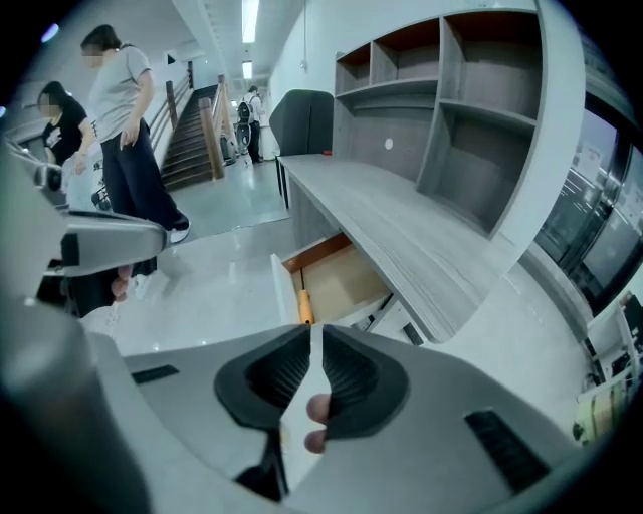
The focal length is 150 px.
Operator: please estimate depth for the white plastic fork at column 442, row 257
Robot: I don't see a white plastic fork.
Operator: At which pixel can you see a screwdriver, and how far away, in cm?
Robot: column 303, row 305, 32.1 cm
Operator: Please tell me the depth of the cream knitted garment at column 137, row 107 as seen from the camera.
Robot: There isn't a cream knitted garment in this view.
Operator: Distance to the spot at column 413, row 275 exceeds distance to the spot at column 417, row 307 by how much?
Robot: 3.2 cm.
